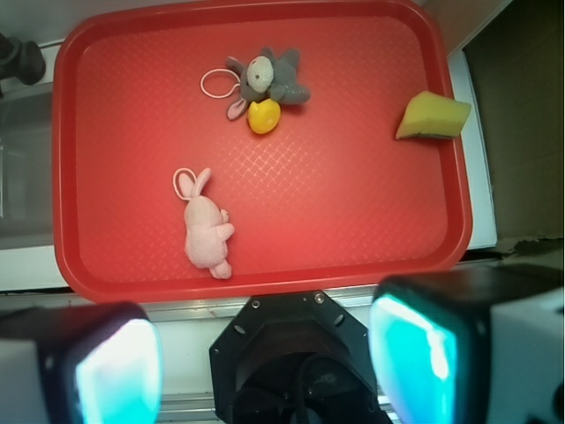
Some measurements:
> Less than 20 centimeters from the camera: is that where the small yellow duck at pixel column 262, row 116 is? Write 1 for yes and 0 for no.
0
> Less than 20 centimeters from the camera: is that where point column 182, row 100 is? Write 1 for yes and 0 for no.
0
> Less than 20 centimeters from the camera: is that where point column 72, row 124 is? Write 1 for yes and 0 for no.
0
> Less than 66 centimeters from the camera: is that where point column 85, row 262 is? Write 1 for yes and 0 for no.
1
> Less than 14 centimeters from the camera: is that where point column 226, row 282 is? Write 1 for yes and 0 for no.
0
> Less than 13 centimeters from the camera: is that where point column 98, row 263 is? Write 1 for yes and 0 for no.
0
